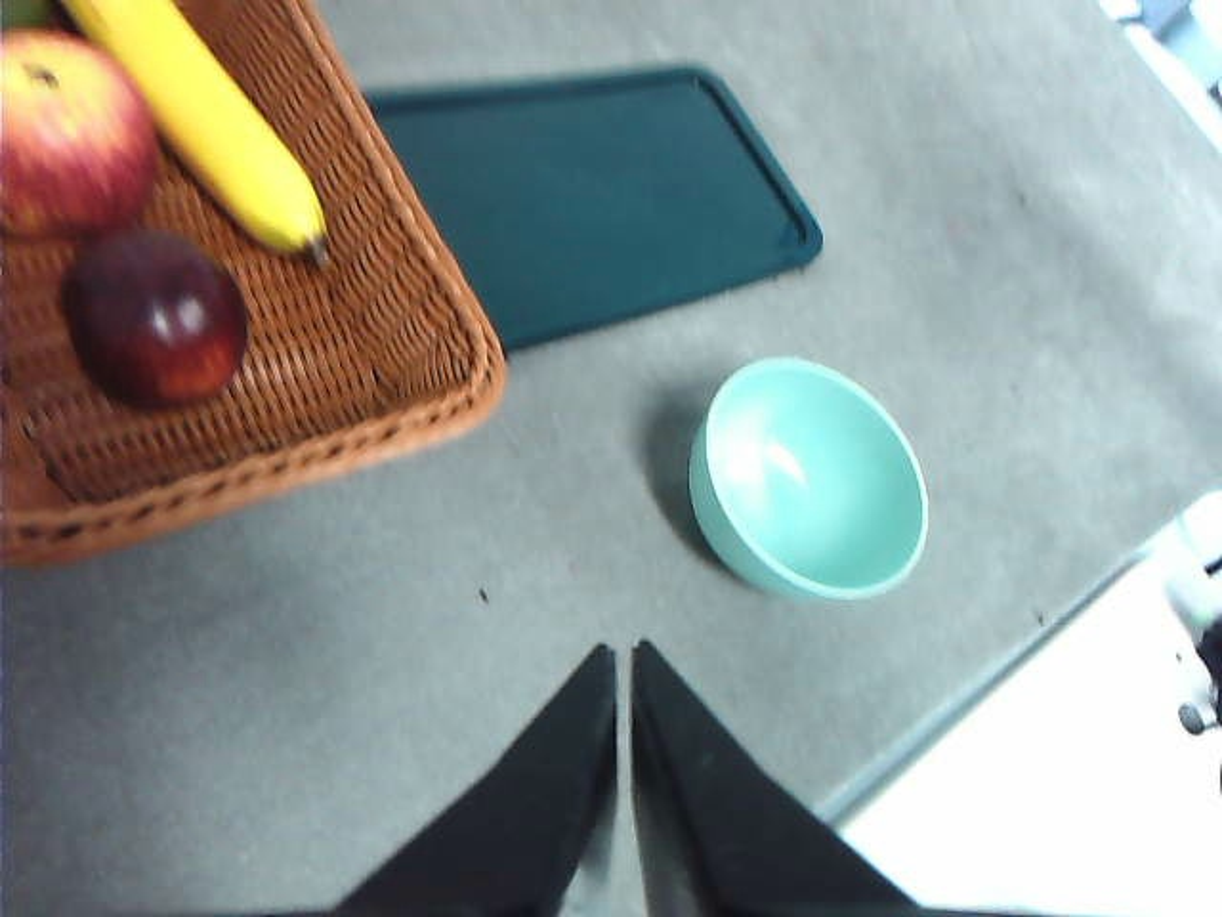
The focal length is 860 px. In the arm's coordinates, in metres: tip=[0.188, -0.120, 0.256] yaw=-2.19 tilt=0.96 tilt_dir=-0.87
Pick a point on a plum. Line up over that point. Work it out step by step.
Plum: pixel (159, 318)
Where the gripper would land: (405, 870)
Offset right in the image ≈ -0.115 m
Offset up in the image ≈ 0.159 m
Image right, in the arm's axes = (cos(yaw), sin(yaw)) = (cos(-2.19), sin(-2.19)) = (-0.580, -0.814)
Image up, in the arm's axes = (-sin(yaw), cos(yaw)) = (0.814, -0.580)
Move = offset right * image right + offset up * image up = -0.115 * (-0.580, -0.814) + 0.159 * (0.814, -0.580) = (0.196, 0.001) m
New position = tip + move = (0.188, -0.120) + (0.196, 0.001) = (0.384, -0.119) m
Length of the move = sqrt(0.196^2 + 0.001^2) = 0.196 m
Already lined up (within 0.02 m)? 0.196 >= 0.02, so no
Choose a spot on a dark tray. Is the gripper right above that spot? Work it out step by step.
Dark tray: pixel (594, 191)
Where the gripper would land: (405, 870)
Offset right in the image ≈ 0.058 m
Offset up in the image ≈ 0.354 m
Image right, in the arm's axes = (cos(yaw), sin(yaw)) = (cos(-2.19), sin(-2.19)) = (-0.580, -0.814)
Image up, in the arm's axes = (-sin(yaw), cos(yaw)) = (0.814, -0.580)
Move = offset right * image right + offset up * image up = 0.058 * (-0.580, -0.814) + 0.354 * (0.814, -0.580) = (0.255, -0.253) m
New position = tip + move = (0.188, -0.120) + (0.255, -0.253) = (0.443, -0.373) m
Length of the move = sqrt(0.255^2 + (-0.253)^2) = 0.359 m
Lined up (within 0.02 m)? 0.359 >= 0.02, so no
